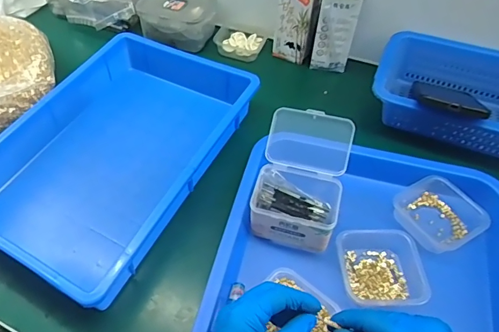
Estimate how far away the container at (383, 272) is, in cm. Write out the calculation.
Endpoints: (340, 267), (423, 267)
Real size ≈ 8.7 cm
Apparent size = 423 - 340 = 83 px
Focal length ≈ 420 px
Depth = focal length * real size / apparent size = 420 * 8.7 / 83 = 44.0 cm
